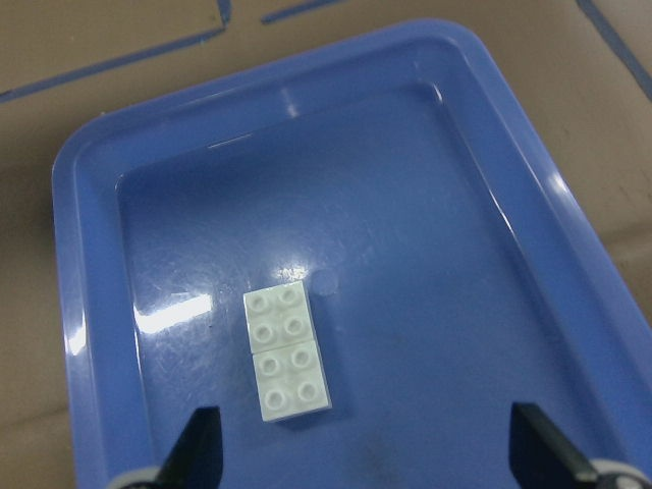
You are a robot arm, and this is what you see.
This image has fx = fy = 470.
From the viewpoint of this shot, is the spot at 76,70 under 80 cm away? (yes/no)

Yes

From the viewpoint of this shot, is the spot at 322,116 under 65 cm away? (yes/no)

Yes

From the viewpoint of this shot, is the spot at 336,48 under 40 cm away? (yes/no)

Yes

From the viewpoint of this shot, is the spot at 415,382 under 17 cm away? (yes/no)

No

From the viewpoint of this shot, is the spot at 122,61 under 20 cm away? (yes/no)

No

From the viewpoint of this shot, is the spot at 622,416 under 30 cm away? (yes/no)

Yes

